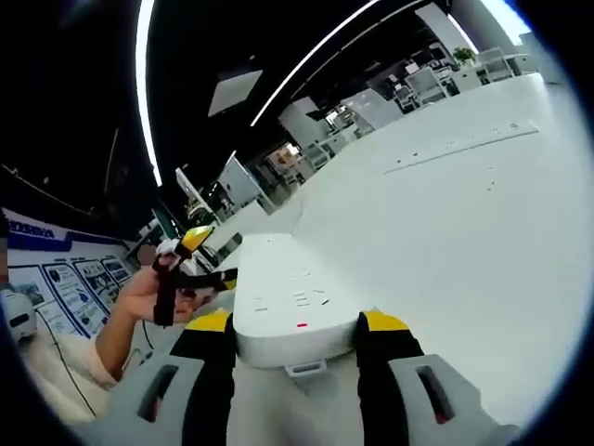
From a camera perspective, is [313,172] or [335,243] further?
[313,172]

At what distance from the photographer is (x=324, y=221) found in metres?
0.32

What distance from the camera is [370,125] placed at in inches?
39.58

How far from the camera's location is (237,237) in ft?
6.49

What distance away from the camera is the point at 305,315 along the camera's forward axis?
0.10 m

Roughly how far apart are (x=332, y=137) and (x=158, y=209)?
328.1 cm

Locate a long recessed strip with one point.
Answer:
[464,148]

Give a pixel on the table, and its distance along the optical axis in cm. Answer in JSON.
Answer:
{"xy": [445, 242], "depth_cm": 12.0}

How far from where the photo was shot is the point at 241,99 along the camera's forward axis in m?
3.22

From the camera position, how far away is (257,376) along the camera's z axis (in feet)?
0.42

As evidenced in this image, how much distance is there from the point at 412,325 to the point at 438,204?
0.13 metres

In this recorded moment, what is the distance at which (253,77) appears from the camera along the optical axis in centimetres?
265.3

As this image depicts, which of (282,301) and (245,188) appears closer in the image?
(282,301)

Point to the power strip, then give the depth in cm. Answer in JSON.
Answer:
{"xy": [288, 297], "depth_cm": 11.9}

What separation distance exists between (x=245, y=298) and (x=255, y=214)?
2062 mm

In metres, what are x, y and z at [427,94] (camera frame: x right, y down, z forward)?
(1.726, -1.744, 1.705)

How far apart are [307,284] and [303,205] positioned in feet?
1.23

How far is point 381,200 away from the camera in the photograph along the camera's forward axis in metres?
0.25

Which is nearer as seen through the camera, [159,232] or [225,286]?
[225,286]

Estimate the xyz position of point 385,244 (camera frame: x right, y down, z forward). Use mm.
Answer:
(85, 18, 173)
